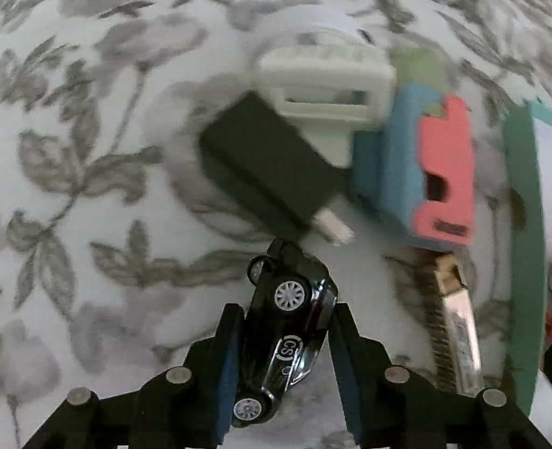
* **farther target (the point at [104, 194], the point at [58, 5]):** the point at [58, 5]
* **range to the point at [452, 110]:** 0.113 m
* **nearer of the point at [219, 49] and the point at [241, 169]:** the point at [241, 169]
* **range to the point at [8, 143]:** 0.135 m
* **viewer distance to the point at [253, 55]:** 0.157 m
